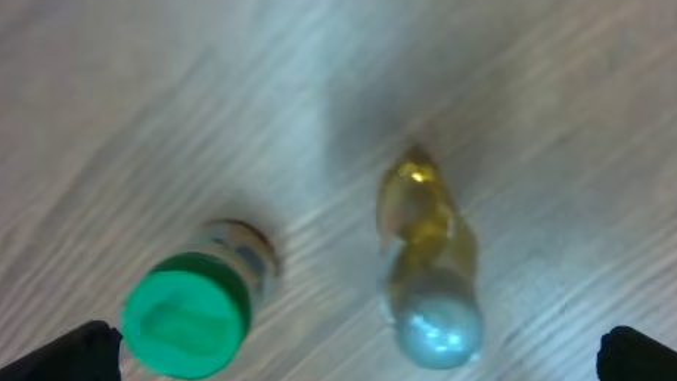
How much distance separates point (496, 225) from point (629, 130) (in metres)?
0.105

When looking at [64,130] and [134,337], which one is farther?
[64,130]

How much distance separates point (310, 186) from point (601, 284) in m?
0.213

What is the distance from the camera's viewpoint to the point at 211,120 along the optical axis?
0.320 m

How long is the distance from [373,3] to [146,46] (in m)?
0.148

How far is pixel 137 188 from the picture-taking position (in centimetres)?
33.6

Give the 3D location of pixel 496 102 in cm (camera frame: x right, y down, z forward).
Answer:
(10.2, -5.7, 30.0)

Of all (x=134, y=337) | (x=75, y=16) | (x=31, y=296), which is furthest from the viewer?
(x=31, y=296)

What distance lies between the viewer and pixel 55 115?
0.329 m

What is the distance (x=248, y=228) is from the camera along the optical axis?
1.102ft

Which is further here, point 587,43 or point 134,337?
point 587,43

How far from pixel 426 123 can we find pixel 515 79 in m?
0.063

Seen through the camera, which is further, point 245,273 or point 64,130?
point 64,130

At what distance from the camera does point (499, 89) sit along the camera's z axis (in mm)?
298

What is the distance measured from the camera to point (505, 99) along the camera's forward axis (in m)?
0.299

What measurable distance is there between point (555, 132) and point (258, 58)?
0.198 metres

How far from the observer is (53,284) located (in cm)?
35.9

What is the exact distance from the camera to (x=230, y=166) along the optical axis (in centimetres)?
32.6

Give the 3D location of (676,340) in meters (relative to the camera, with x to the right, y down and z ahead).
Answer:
(0.242, 0.108, 0.328)

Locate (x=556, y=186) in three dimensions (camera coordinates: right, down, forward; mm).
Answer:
(146, -2, 309)

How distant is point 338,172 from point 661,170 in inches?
8.44

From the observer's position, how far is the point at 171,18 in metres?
0.306

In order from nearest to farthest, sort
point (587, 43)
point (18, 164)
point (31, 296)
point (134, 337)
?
point (134, 337), point (587, 43), point (18, 164), point (31, 296)
